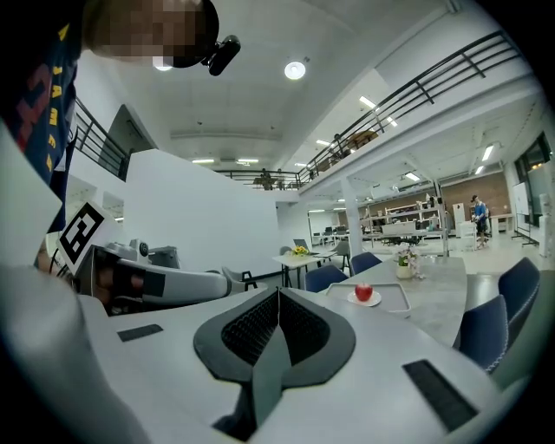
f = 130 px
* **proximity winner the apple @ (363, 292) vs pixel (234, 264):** The apple @ (363, 292)
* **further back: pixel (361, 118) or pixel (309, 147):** Pixel (309, 147)
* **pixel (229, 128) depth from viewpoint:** 4.82 m
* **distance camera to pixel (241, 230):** 3.03 m
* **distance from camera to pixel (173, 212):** 2.32 m
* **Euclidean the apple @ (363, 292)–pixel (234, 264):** 2.84 m
